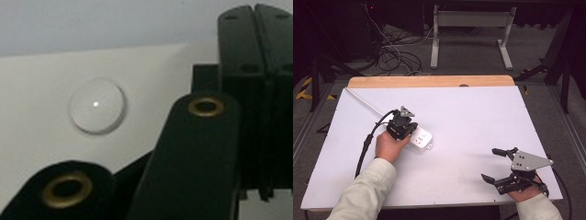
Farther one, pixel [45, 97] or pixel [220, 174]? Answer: pixel [45, 97]
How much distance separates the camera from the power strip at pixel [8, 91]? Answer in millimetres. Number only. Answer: 122
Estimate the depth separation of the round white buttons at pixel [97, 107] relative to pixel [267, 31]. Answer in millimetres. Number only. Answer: 26
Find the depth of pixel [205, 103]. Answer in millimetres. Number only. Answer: 72
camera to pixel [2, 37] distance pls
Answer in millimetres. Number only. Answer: 167
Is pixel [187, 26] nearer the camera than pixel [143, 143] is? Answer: No
